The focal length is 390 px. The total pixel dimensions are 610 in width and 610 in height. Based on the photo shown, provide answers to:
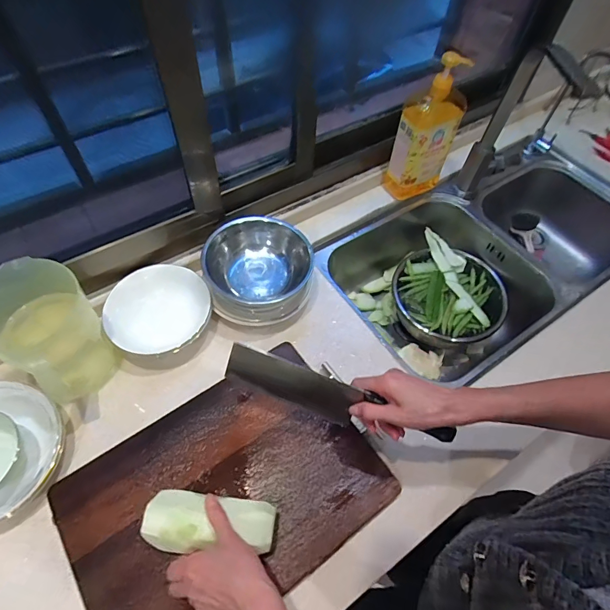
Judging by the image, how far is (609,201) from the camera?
3.418 feet

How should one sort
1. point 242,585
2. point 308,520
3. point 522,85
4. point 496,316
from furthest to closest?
point 496,316, point 522,85, point 308,520, point 242,585

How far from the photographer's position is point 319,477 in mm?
563

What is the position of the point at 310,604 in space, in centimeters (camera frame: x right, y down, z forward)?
(0.7, 38.4, 50.6)

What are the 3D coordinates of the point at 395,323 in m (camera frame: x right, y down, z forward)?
(0.226, 0.045, 0.989)

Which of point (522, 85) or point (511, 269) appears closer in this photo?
point (522, 85)

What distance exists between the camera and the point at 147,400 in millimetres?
640

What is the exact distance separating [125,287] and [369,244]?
0.604 m

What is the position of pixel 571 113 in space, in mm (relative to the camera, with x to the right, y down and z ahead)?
(736, -529, 1088)

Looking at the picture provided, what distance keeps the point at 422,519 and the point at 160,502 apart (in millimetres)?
358

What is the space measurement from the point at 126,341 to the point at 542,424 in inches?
24.09

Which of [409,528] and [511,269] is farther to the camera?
[511,269]

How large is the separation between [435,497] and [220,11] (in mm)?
941

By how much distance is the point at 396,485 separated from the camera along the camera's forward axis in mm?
552

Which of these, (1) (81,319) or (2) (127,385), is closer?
(1) (81,319)

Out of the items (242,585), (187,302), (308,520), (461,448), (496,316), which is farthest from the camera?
(496,316)

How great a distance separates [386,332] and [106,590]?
71.5 cm

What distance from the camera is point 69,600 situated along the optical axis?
501 mm

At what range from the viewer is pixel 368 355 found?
27.38 inches

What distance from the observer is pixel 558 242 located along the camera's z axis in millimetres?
1111

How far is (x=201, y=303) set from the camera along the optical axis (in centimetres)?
69.7

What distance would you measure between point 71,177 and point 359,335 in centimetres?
67.8

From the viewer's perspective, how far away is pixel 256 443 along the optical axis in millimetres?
582
